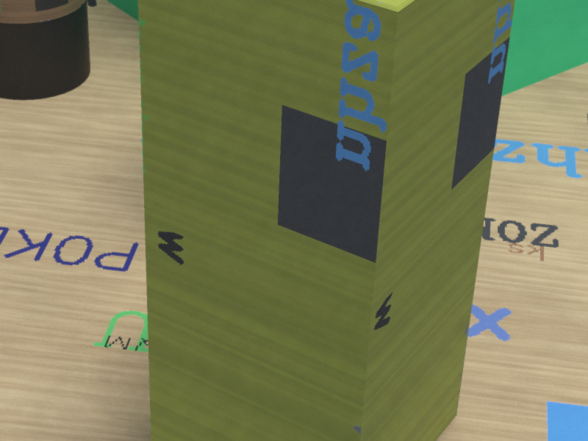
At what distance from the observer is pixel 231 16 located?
340 millimetres

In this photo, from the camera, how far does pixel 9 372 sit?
18.66 inches

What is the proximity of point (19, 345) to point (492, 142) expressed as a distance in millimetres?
194

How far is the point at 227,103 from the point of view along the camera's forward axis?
35.4cm

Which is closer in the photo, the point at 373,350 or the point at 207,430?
the point at 373,350

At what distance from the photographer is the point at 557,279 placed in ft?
1.748

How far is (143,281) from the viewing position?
20.54 inches

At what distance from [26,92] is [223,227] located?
286 mm

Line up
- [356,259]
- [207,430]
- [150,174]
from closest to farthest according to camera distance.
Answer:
[356,259] → [150,174] → [207,430]

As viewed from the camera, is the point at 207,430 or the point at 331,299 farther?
the point at 207,430

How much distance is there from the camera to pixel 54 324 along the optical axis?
0.497 meters

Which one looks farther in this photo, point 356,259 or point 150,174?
point 150,174

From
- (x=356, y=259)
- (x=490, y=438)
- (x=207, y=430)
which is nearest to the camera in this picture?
(x=356, y=259)

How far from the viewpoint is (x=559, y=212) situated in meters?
0.574

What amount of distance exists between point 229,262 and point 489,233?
0.665 feet

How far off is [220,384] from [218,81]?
0.104 m

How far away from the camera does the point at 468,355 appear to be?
0.491m

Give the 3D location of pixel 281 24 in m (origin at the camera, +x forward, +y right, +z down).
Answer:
(0.332, -0.003, -0.049)

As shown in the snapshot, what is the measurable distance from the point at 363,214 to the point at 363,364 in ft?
0.160

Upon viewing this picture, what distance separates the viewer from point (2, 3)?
609 mm

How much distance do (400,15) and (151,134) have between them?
0.305 feet

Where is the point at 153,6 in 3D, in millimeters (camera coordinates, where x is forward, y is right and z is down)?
(353, -37, -56)

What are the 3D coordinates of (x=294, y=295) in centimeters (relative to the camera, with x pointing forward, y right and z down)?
(37.4, 0.0, 2.1)
